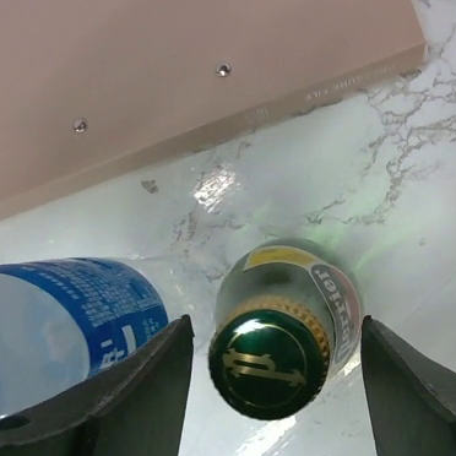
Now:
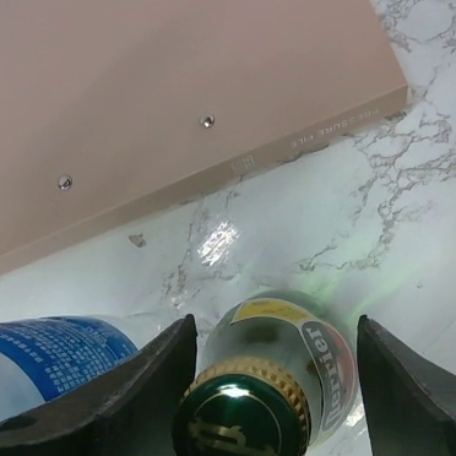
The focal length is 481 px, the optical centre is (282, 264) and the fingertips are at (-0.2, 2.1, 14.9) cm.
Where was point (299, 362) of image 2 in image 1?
[314, 299]
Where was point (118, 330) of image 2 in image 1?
[138, 273]
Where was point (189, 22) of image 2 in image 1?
out of view
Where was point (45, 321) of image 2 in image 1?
[74, 262]
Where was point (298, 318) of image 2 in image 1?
[308, 262]
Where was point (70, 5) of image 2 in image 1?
out of view
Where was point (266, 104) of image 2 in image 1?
[283, 55]
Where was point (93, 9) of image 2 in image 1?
out of view
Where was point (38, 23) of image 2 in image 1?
out of view
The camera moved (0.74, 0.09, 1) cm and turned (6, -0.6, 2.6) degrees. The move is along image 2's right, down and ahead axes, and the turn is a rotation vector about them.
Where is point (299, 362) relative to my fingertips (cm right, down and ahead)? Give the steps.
Same point in image 1: (314, 299)
Lens distortion: small
Without the rotation = (314, 299) rotated by (-6, 0.6, -2.6) degrees = (322, 349)
Shift in x = 322 - 299 = 23 px
Pixels from centre = 322 - 282 = 40 px
Depth = (focal length × move right - pixels from centre × move ahead) / shift = (481 × 0.74 - 40 × 1) / 23 = (355.94 - 40) / 23 = 315.94 / 23 = 13.7 cm
Right of the camera = (x - centre x) × depth / focal length = (299 - 282) × 13.7 / 481 = 0.5 cm
Down from the camera = (y - centre y) × depth / focal length = (362 - 264) × 13.7 / 481 = 2.8 cm
Offset = (right, down, depth) - fingertips = (0.5, 2.8, 13.7) - (-0.2, 2.1, 14.9) = (0.7, 0.7, -1.2) cm
Between the fingers? yes
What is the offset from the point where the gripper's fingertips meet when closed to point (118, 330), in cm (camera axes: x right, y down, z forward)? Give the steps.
Same point in image 1: (138, 273)
Lens distortion: small
Without the rotation = (138, 273) rotated by (-6, 0.6, -2.6) degrees = (144, 330)
Shift in x = 144 - 118 = 26 px
Pixels from centre = 144 - 282 = -138 px
Depth = (focal length × move right - pixels from centre × move ahead) / shift = (481 × 0.74 - (-138) × 1) / 26 = (355.94 - (-138)) / 26 = 493.94 / 26 = 19.0 cm
Right of the camera = (x - centre x) × depth / focal length = (118 - 282) × 19.0 / 481 = -6.5 cm
Down from the camera = (y - centre y) × depth / focal length = (330 - 264) × 19.0 / 481 = 2.6 cm
Offset = (right, down, depth) - fingertips = (-6.5, 2.6, 19.0) - (-0.2, 2.1, 14.9) = (-6.3, 0.5, 4.1) cm
Between the fingers? no
